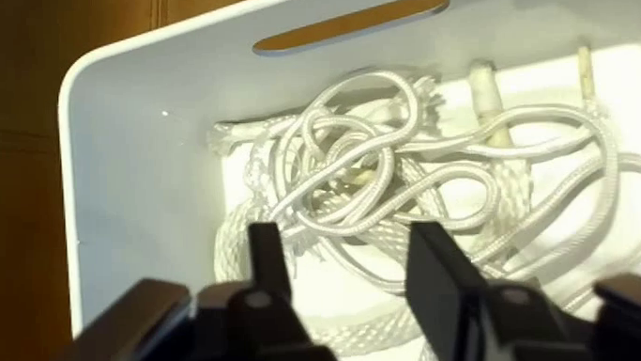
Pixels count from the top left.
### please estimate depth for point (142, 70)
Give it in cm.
36.3 cm

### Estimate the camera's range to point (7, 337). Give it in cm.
40.2 cm

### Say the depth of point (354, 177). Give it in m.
0.447 m

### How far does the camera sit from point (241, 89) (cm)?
42.5 cm

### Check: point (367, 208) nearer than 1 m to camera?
yep

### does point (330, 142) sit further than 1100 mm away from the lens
nope

